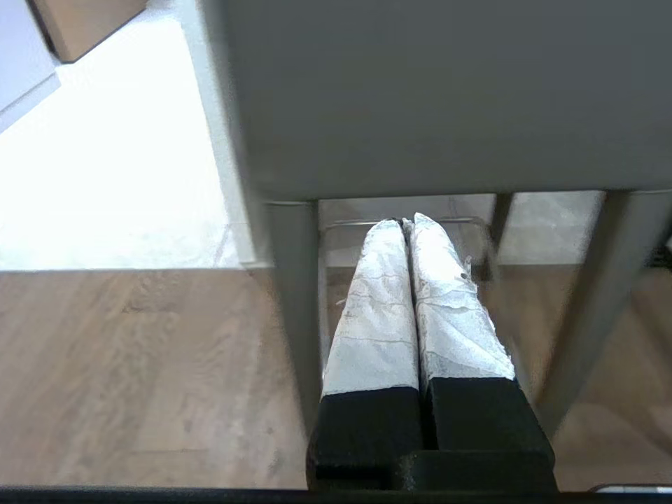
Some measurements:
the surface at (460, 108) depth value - 33 centimeters
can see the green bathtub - 0
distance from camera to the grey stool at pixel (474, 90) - 33 centimeters
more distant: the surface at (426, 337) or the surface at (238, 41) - the surface at (238, 41)
